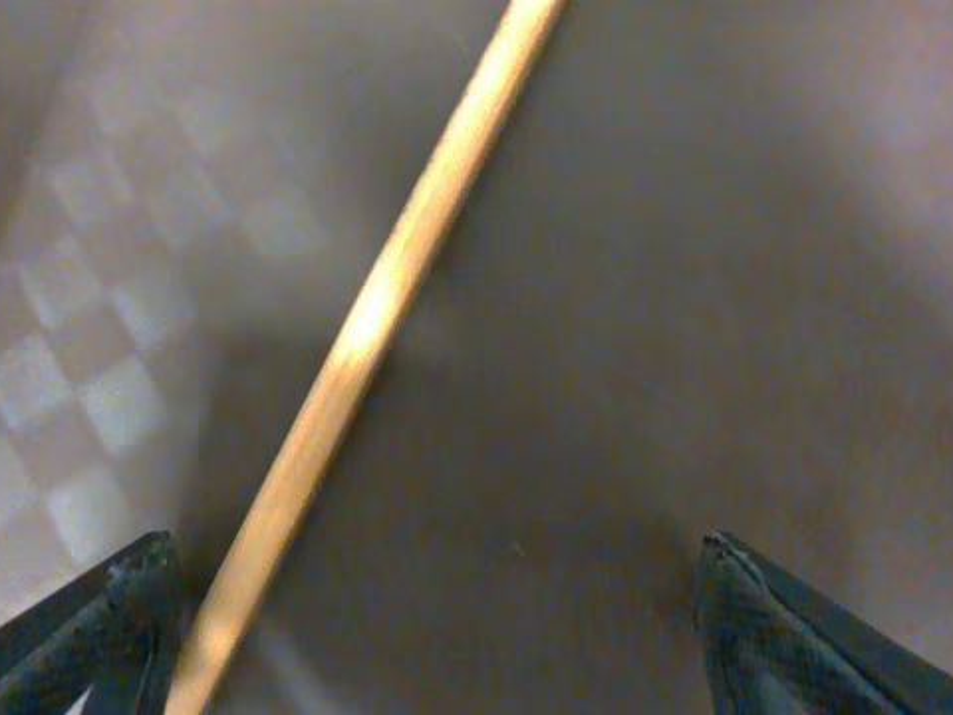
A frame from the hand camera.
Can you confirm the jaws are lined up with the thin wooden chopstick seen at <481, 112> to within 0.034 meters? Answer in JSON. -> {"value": false}
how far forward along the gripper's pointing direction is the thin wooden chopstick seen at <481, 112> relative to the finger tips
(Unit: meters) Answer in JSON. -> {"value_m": 0.047}
